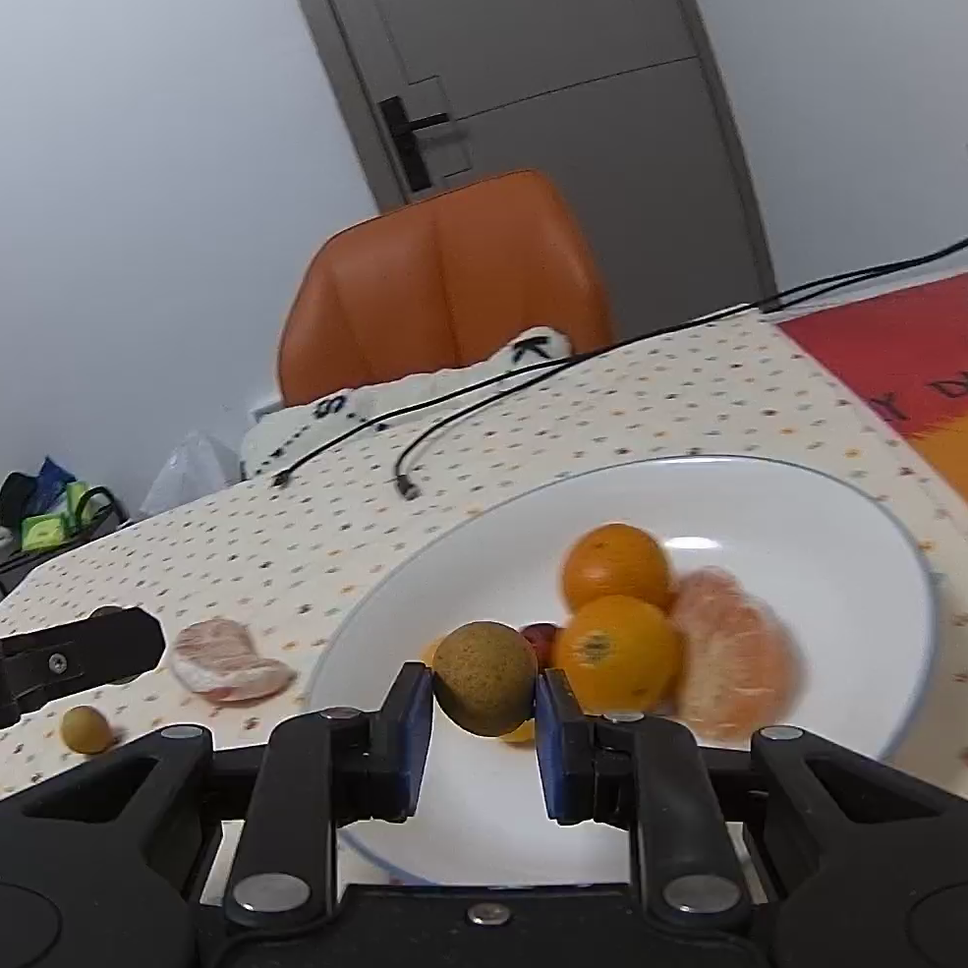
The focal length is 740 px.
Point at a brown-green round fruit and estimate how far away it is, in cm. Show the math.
Pixel: (486, 666)
Opposite edges: (475, 733), (491, 622)
Span in pixels = √((491 - 475)² + (733 - 622)²) = 112 px
Actual span ≈ 2.1 cm
Depth = focal length × actual span / span in pixels = 740 × 2.1 / 112 = 13.9 cm
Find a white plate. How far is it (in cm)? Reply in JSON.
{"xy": [809, 542], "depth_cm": 24.3}
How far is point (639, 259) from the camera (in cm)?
169.9
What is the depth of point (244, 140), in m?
1.536
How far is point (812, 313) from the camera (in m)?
0.510
